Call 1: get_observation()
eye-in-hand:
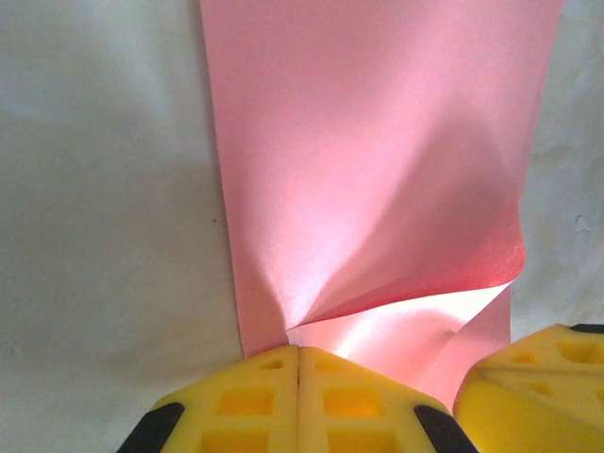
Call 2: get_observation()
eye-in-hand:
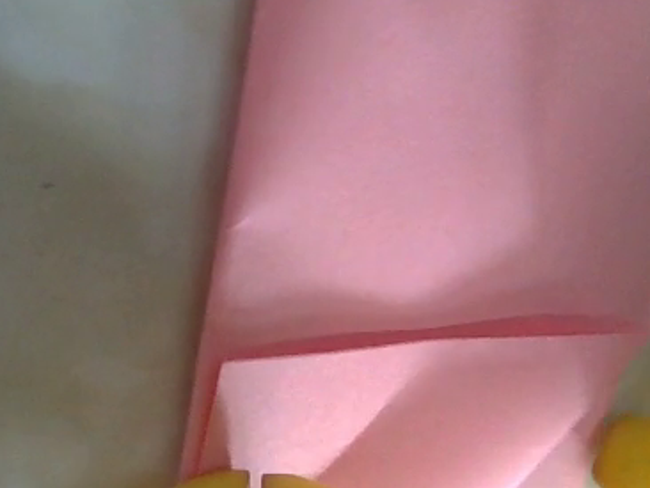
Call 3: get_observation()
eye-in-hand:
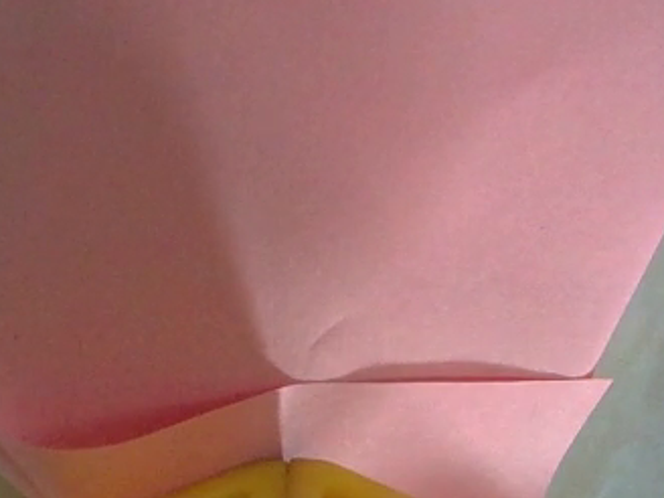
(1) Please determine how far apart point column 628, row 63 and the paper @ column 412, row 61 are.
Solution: 4.1cm.
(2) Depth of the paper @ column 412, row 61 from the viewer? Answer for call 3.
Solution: 8.2cm.
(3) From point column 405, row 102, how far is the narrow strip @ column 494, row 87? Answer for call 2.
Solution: 1.7cm.
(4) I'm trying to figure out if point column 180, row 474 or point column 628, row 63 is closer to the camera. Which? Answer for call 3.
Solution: Point column 180, row 474.
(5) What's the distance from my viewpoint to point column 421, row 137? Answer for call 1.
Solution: 9.0cm.
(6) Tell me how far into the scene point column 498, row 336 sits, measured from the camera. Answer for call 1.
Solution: 14.4cm.
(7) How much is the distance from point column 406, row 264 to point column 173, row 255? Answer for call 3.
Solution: 3.2cm.
